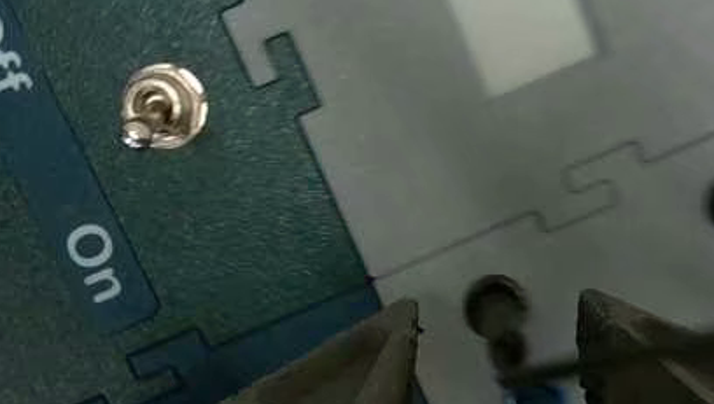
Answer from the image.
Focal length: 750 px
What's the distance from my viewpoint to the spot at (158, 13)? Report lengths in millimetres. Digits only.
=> 153
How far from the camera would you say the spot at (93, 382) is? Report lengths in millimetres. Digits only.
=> 166
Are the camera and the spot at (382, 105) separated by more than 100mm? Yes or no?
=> yes
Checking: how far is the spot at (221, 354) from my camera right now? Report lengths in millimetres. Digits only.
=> 164
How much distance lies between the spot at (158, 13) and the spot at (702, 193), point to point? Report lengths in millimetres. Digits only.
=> 118
